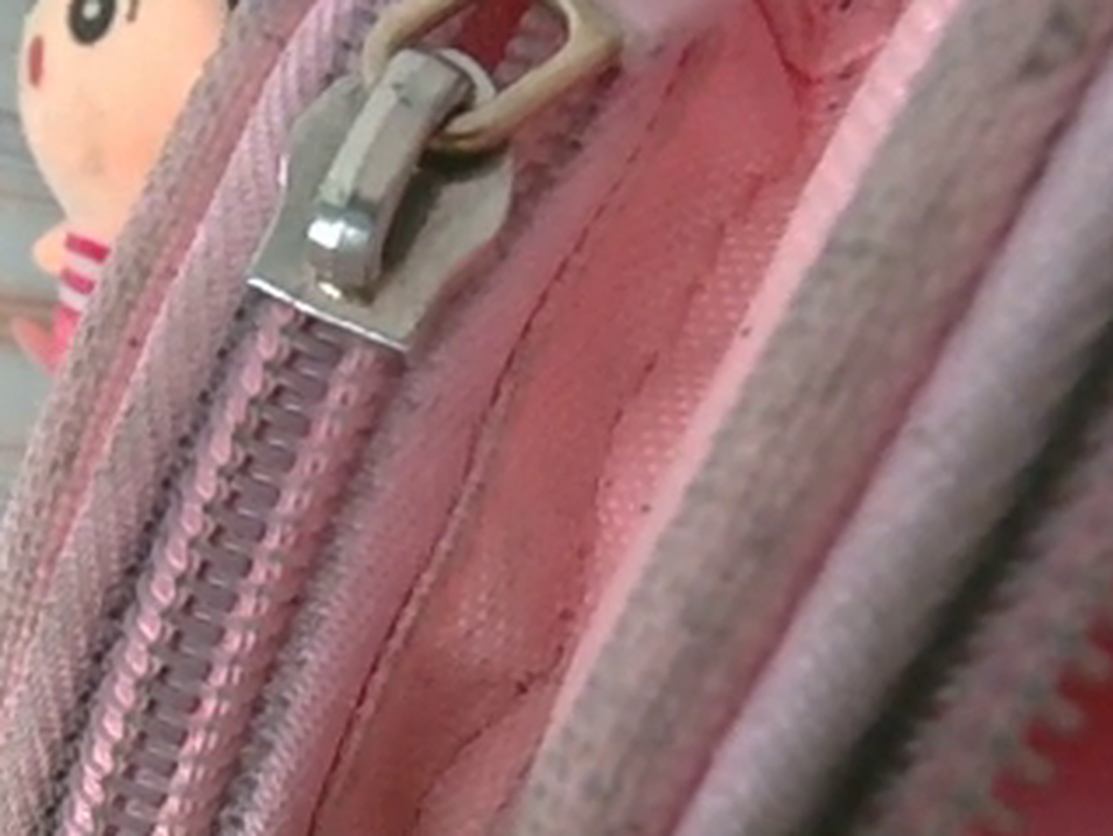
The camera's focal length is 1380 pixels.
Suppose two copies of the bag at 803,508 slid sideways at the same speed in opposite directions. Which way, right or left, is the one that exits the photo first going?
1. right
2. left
1
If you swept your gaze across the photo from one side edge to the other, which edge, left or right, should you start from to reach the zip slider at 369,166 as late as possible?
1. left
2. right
2
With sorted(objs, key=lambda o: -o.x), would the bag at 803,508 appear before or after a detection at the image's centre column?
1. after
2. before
2
